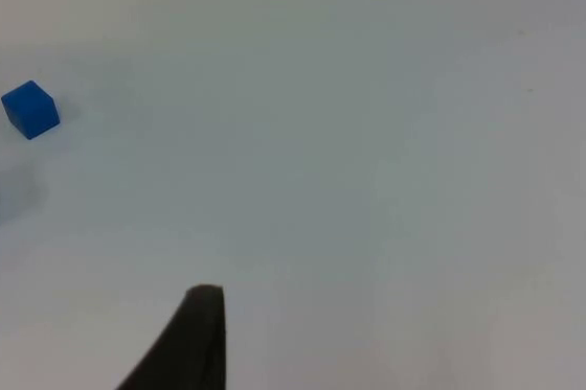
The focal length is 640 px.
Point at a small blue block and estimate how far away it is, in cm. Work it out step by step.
Position in the image: (30, 110)
Opposite edges: (18, 86), (43, 132)
Size in pixels = √((43 − 18)² + (132 − 86)²) = 52 px
True size ≈ 4.1 cm
Distance = focal length × true size / size in pixels = 640 × 4.1 / 52 = 50.5 cm
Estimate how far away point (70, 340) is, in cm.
40.6
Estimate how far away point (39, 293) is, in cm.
42.7
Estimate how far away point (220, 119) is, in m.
0.526
